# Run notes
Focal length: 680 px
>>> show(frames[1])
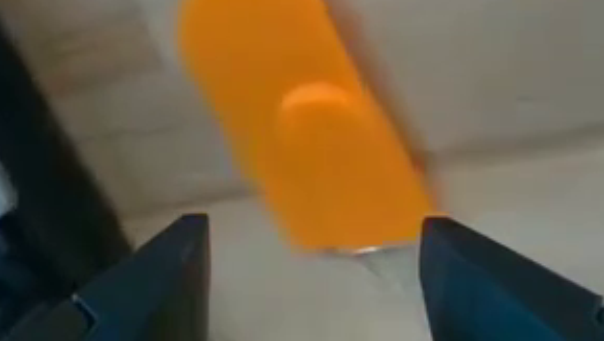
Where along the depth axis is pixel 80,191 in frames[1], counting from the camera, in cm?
15.1cm

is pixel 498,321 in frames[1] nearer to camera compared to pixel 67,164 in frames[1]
Yes

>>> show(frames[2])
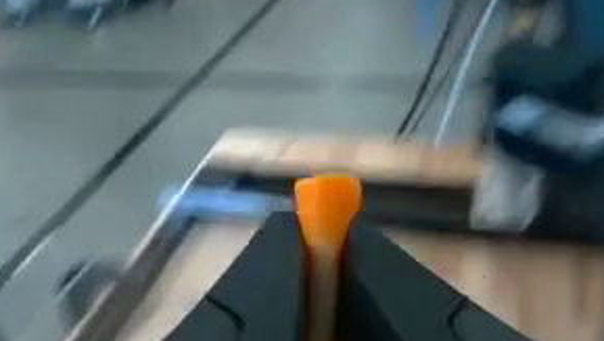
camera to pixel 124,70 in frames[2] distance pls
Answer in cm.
338.8cm

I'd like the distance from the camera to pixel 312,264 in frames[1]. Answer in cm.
14.9cm

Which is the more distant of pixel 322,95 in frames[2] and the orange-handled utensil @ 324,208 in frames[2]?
Pixel 322,95 in frames[2]

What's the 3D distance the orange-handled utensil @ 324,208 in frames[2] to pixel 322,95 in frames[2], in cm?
286.5cm

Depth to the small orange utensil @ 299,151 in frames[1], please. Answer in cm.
12.5cm

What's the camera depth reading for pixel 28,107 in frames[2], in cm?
310.7cm

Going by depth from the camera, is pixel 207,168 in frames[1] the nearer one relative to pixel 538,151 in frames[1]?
No

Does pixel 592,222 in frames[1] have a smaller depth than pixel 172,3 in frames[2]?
Yes

